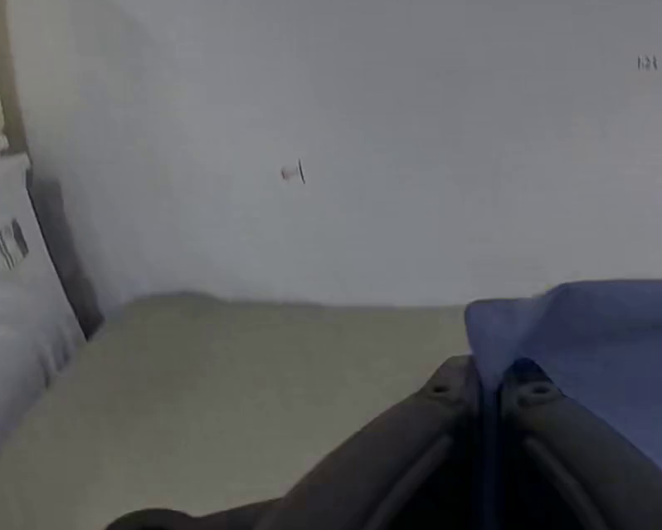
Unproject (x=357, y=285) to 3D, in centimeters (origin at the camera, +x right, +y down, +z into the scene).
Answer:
(5.1, 4.1, 95.8)

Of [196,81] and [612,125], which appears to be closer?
[612,125]

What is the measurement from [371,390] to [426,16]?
1.980 ft

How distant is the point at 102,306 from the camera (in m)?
1.203

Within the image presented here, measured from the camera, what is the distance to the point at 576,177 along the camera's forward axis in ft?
2.420

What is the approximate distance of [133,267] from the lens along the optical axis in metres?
1.094

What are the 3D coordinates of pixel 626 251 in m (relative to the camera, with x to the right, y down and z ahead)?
(0.566, -0.009, 0.788)

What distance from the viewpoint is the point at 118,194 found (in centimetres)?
100.1

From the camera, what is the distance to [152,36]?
31.39 inches

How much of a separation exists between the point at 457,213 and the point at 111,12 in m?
0.780

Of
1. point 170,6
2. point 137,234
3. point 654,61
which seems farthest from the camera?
point 137,234

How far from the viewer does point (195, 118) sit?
85.9cm

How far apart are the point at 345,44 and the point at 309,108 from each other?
0.129 m

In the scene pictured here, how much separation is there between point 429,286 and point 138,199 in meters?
0.642

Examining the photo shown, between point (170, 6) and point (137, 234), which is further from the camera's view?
point (137, 234)

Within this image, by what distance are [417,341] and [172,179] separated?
22.63 inches

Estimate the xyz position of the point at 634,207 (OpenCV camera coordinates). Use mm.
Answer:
(557, -92, 740)

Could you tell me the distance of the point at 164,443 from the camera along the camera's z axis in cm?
69.9

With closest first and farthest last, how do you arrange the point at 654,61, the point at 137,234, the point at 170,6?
the point at 654,61, the point at 170,6, the point at 137,234

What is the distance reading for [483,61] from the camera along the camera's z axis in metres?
0.676

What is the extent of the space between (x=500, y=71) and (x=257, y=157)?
46.4 centimetres

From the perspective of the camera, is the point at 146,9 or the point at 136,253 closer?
the point at 146,9

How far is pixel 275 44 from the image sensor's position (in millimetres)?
748
